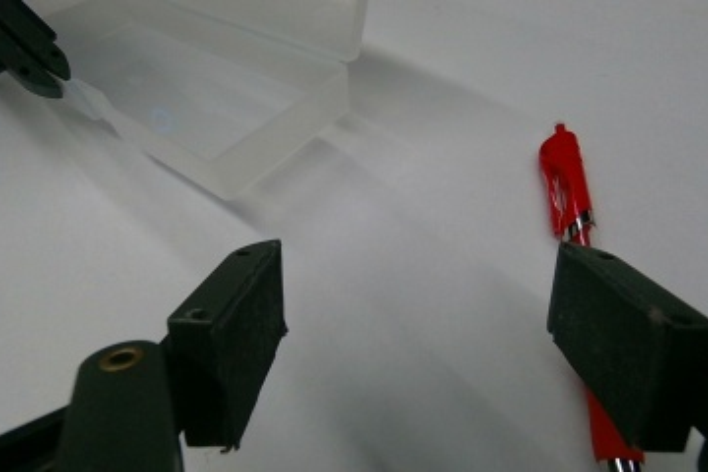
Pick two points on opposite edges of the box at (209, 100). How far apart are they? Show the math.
Actual span: about 13.1 cm
Edges: (75, 100), (347, 100)
Span in pixels = 347 - 75 = 272 px
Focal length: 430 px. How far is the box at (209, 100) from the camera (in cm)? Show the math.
Distance = focal length * actual span / span in pixels = 430 * 13.1 / 272 = 20.7 cm
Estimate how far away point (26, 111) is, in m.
0.224
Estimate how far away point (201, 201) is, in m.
0.177
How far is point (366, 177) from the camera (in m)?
0.180
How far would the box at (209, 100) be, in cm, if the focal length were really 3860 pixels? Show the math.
Distance = focal length * actual span / span in pixels = 3860 * 13.1 / 272 = 185.9 cm
